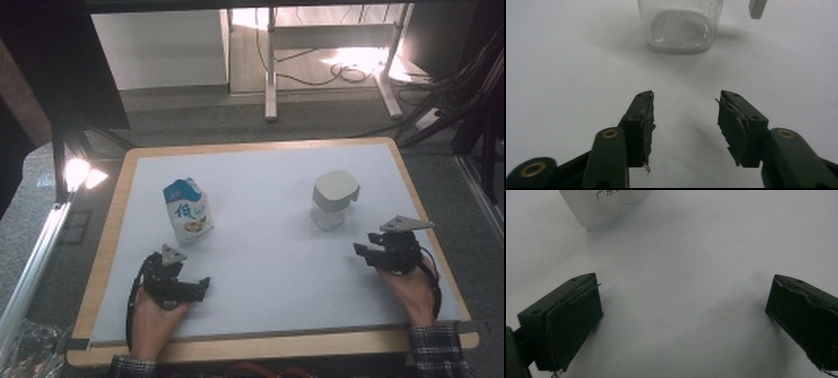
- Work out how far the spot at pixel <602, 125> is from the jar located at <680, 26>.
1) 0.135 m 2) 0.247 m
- 1
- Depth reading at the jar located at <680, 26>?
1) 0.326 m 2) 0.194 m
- 2
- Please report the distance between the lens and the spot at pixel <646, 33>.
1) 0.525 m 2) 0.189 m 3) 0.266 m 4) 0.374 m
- 2
